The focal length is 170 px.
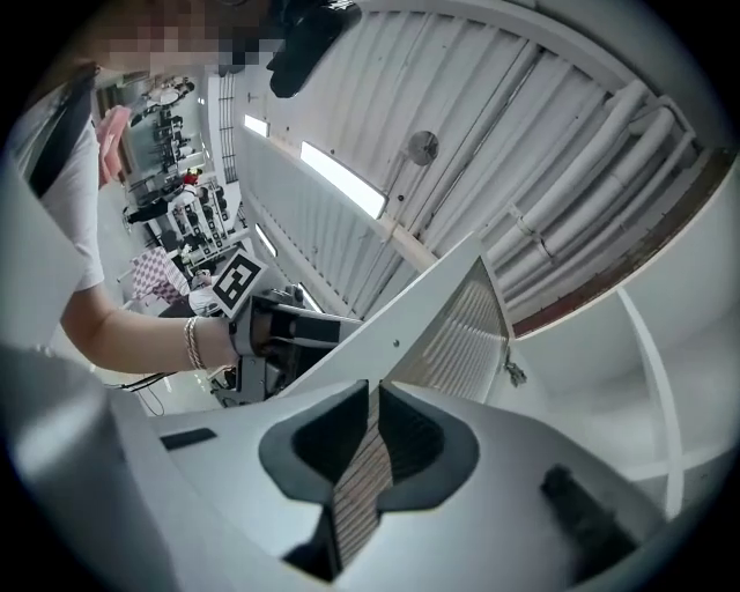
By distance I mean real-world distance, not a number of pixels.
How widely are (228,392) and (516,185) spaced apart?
5.006 feet

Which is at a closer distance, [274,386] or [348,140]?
[274,386]

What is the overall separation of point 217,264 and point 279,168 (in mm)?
3744

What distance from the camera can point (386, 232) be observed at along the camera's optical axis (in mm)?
1504

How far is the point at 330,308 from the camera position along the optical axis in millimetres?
3442

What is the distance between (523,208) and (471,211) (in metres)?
0.373

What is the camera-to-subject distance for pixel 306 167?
1744 millimetres

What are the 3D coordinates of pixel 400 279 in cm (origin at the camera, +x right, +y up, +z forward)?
(33.0, 18.1, 205.2)

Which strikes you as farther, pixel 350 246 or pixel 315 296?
pixel 315 296

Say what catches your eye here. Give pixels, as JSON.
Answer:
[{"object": "door", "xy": [429, 311]}]

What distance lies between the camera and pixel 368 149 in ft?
4.567

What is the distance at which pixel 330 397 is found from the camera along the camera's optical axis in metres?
0.079

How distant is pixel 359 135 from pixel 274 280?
193.6 centimetres

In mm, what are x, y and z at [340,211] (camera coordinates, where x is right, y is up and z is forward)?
(-418, 1079, 2109)

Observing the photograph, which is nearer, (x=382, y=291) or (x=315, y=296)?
(x=382, y=291)

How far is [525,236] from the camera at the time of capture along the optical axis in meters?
0.676

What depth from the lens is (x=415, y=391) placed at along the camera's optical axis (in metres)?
0.088

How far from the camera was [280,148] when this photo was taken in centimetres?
191.6
